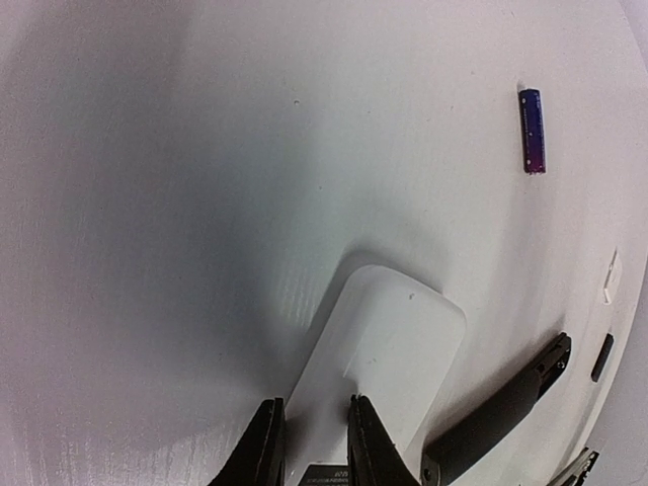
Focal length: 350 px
(1) I'd like the distance from the camera to point (519, 51). Answer in inches. Tell me briefly.
Solution: The depth at point (519, 51) is 5.3 inches.
(2) Estimate how far from the lens point (96, 140) is. Answer in inches. Tell me briefly.
Solution: The range from the camera to point (96, 140) is 2.7 inches.
(3) Which one is farther, camera-wise: point (554, 56) or point (30, 346)? Answer in a sentence.
Solution: Of point (554, 56) and point (30, 346), the one sitting further away is point (554, 56).
(4) What is the distance between the camera and point (338, 244) (inches)? Answer in a sentence.
Solution: Relative to the camera, point (338, 244) sits at a depth of 4.0 inches.
(5) Judging from the image, how far is point (338, 244) from point (519, 51) (inches)? Answer in a sentence.
Solution: Measured point to point, point (338, 244) and point (519, 51) are 5.5 inches apart.
(6) From the camera, how far is point (285, 314) (inches)? Tell me briefly.
Solution: In camera coordinates, point (285, 314) has a depth of 3.8 inches.
